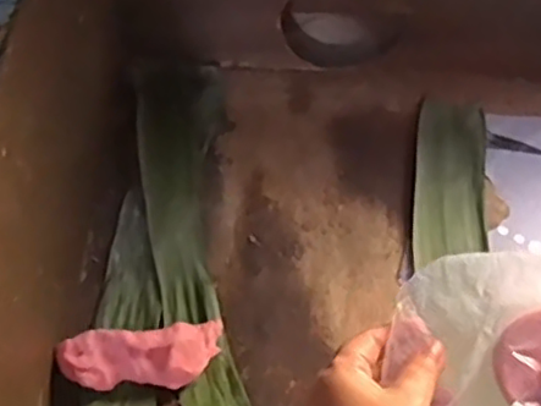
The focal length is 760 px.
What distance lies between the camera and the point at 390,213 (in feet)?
2.202

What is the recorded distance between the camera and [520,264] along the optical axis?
42.5cm

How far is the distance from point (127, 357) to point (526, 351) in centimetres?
28.4

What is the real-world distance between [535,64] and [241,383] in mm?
455

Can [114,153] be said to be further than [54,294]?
Yes

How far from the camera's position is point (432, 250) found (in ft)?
2.137

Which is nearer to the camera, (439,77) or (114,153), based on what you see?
(114,153)

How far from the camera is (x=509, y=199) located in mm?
681

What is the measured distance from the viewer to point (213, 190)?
675 millimetres

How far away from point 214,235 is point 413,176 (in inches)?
7.50

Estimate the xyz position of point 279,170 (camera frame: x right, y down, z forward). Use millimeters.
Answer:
(8, -30, 695)

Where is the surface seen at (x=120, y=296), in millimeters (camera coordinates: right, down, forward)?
(-120, 75, 615)

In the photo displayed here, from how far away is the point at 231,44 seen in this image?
758mm

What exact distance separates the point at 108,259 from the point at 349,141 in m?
0.246

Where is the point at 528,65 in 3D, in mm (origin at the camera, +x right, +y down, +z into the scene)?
(268, -143, 779)

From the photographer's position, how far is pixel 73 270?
0.608 meters

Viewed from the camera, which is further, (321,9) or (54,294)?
(321,9)

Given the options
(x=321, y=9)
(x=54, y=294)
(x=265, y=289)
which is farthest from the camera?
(x=321, y=9)

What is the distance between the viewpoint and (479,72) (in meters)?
0.798

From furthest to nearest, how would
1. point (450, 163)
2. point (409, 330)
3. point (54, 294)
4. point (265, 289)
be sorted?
point (450, 163)
point (265, 289)
point (54, 294)
point (409, 330)

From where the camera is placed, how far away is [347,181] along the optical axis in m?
0.687

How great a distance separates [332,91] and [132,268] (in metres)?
0.269

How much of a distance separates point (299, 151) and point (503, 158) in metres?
0.193
